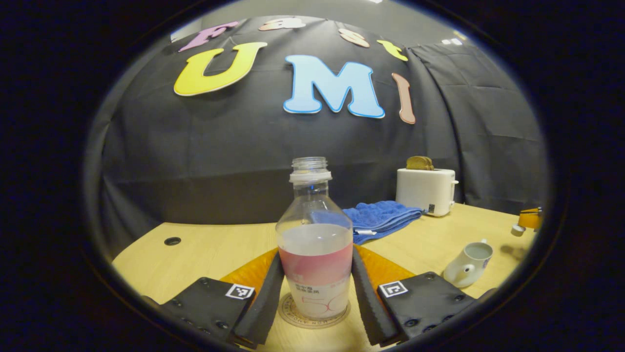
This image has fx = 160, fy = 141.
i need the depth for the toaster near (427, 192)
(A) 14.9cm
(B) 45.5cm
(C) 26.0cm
(B) 45.5cm
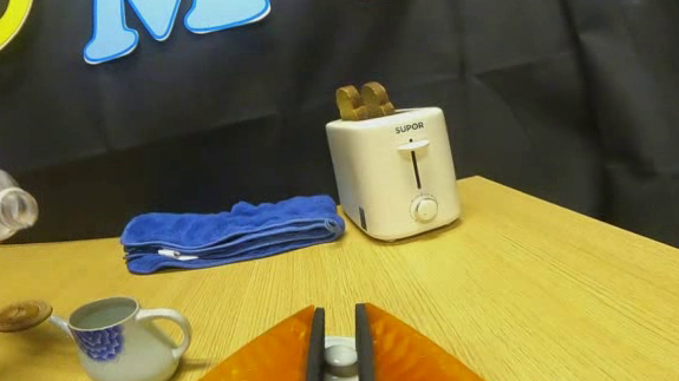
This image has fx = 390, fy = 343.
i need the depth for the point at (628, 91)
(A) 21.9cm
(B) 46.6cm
(B) 46.6cm
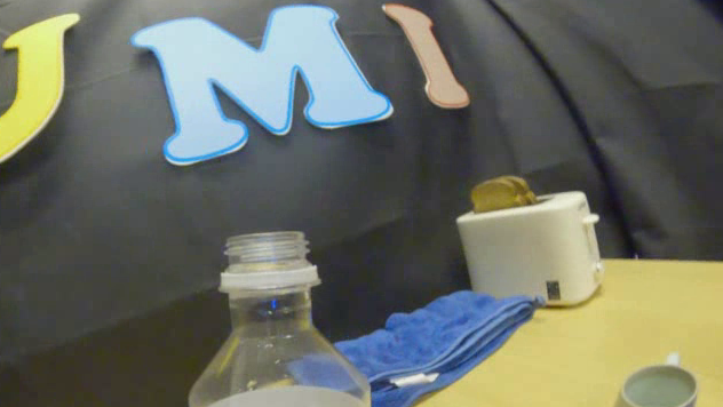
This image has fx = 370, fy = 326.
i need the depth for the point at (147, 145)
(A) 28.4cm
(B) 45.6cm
(B) 45.6cm
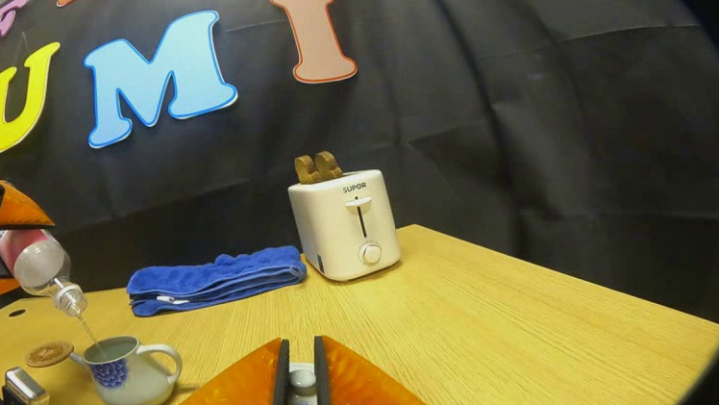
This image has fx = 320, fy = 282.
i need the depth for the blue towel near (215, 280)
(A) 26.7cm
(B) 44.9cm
(B) 44.9cm
